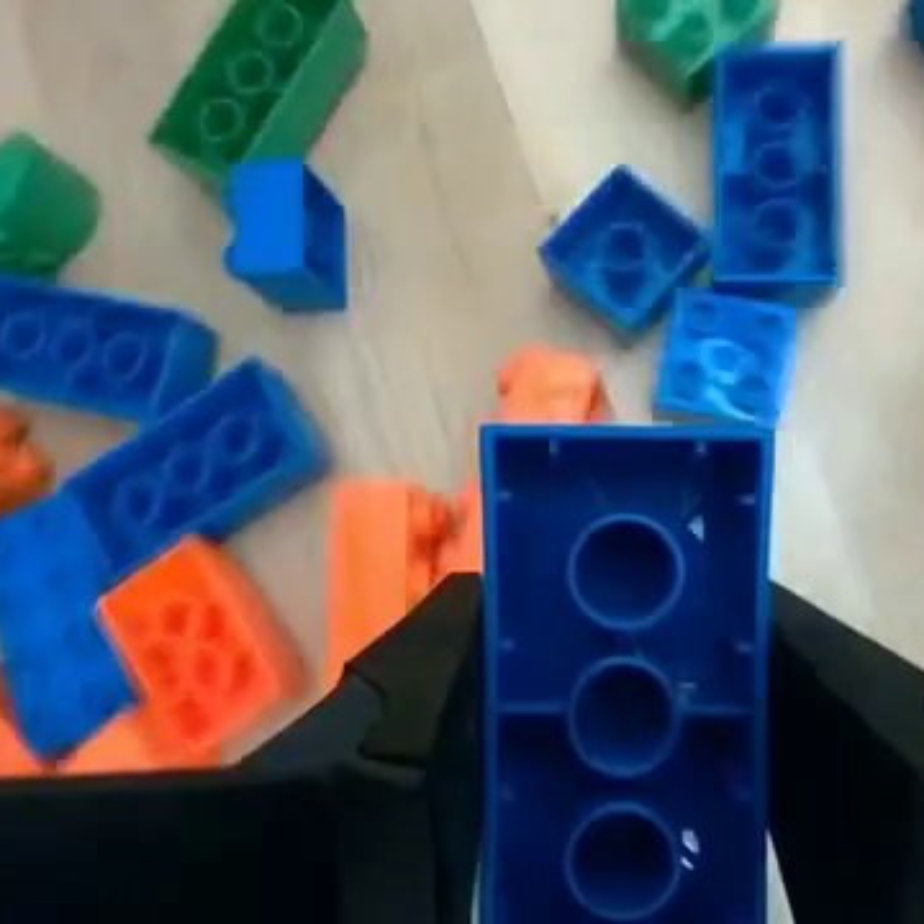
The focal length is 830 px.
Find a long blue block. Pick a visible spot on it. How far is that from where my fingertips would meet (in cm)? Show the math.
Where the fingertips would meet: at (632, 609), depth ≈ 10.9 cm
Long blue block: at (773, 260), depth ≈ 21.4 cm
Ahead = object depth - fingertip depth = 21.4 - 10.9 = 10.5 cm
Right of the fingertips ≈ 4.7 cm
Down from the fingertips ≈ -7.2 cm
Distance = √(ahead² + right² + down²) = √(10.5² + 4.7² + (-7.2)²) = 13.6 cm
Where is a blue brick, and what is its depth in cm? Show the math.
Pixel: (288, 242)
Opposite edges: (286, 160), (286, 309)
Size in pixels = 309 - 160 = 149 px
True size ≈ 3.9 cm
Depth = focal length · true size / size in pixels = 830 · 3.9 / 149 = 21.7 cm
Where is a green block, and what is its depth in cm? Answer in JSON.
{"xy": [283, 55], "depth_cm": 23.7}
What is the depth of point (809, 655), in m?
0.081
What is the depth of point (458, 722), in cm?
6.6
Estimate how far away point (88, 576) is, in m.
0.218
